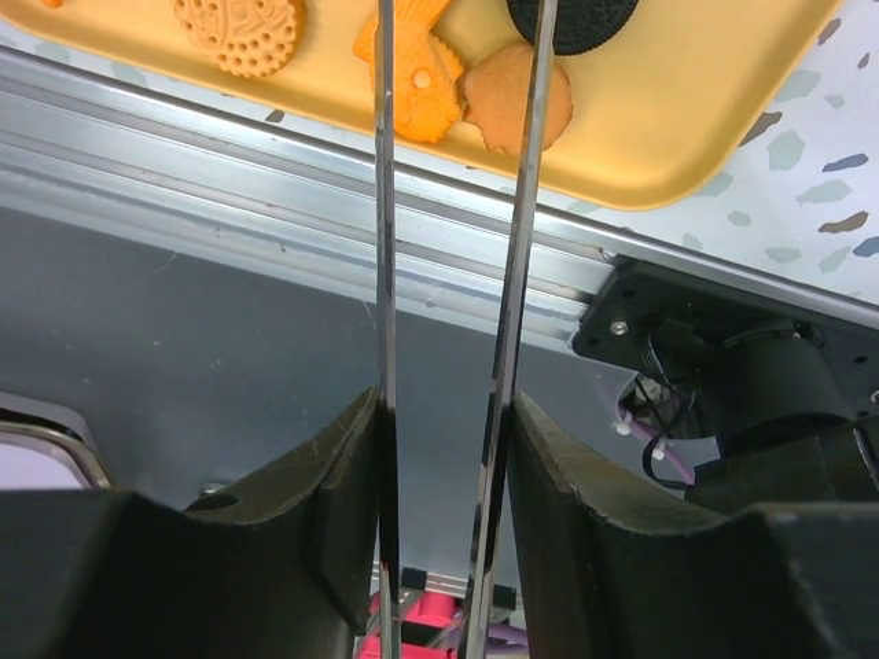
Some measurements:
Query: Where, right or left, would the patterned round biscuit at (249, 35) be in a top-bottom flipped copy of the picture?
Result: left
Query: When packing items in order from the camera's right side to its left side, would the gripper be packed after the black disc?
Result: yes
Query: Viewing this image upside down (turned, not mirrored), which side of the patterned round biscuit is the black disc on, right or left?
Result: left
